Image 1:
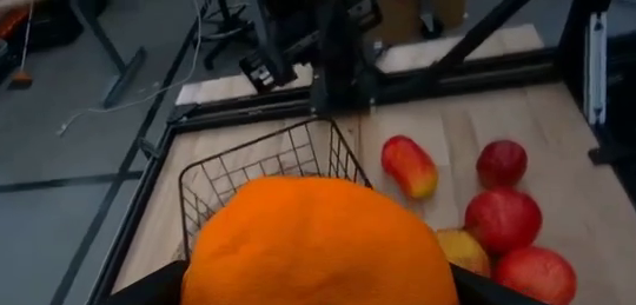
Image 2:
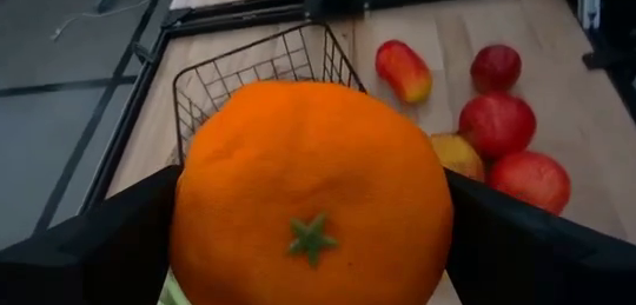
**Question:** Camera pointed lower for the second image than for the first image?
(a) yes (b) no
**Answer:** (a) yes

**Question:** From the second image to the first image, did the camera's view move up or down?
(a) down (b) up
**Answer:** (b) up

